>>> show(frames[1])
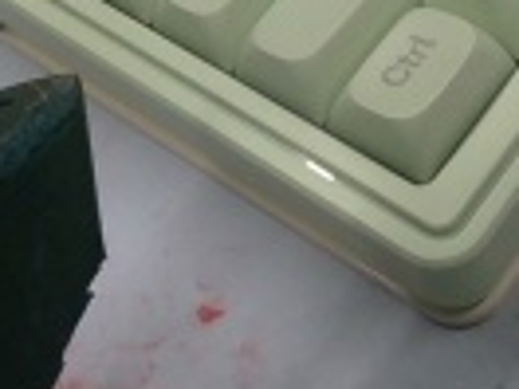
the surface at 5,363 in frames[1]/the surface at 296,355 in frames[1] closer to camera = The surface at 5,363 in frames[1]
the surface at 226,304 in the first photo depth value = 0.143 m
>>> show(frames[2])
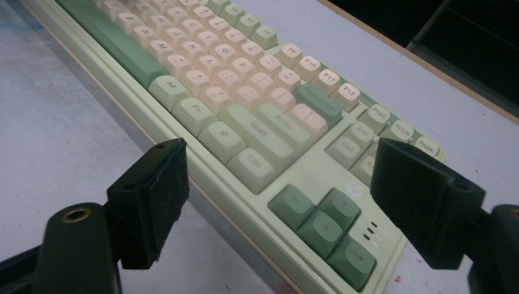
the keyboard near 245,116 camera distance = 0.160 m
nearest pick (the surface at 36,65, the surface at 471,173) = The surface at 36,65
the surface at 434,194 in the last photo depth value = 0.072 m
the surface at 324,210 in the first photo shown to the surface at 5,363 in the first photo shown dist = 0.052 m
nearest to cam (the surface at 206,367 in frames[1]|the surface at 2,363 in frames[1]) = The surface at 2,363 in frames[1]
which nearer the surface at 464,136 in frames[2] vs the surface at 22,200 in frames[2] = The surface at 22,200 in frames[2]
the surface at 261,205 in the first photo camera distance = 0.147 m
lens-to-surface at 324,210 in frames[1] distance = 0.122 m
